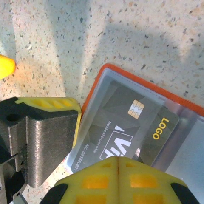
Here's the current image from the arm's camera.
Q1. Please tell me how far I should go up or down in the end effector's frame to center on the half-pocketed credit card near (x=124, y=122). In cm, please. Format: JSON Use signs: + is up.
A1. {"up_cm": 0.4}

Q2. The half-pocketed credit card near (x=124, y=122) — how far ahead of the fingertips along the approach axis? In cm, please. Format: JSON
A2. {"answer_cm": 3.7}

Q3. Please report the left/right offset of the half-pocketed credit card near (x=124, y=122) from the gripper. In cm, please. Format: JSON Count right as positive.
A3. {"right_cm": 0.4}

